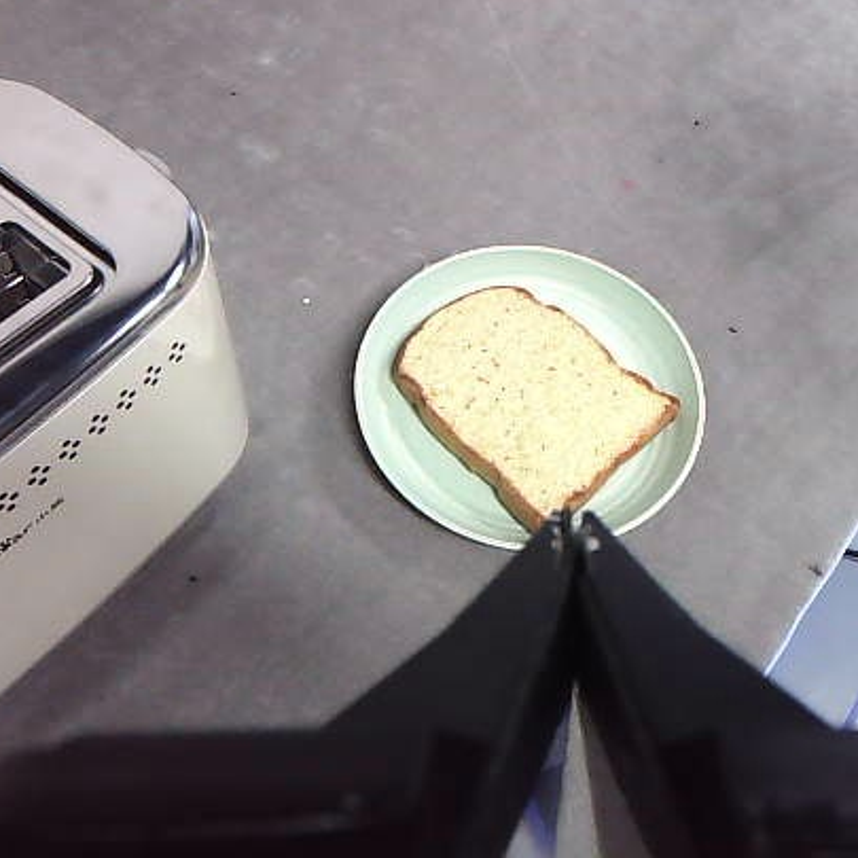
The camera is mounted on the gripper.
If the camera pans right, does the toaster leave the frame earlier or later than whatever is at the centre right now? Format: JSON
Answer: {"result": "earlier"}
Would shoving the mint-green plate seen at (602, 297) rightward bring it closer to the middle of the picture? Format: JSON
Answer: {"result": "no"}
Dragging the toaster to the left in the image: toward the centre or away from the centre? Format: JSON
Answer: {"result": "away from the centre"}
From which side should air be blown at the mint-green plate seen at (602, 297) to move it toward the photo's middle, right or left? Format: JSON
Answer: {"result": "right"}
